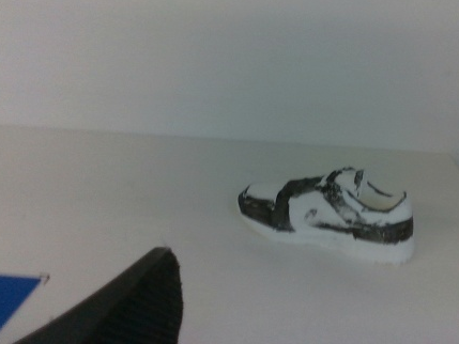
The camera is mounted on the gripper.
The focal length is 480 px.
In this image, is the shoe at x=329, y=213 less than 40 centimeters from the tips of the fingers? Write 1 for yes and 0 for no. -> 1
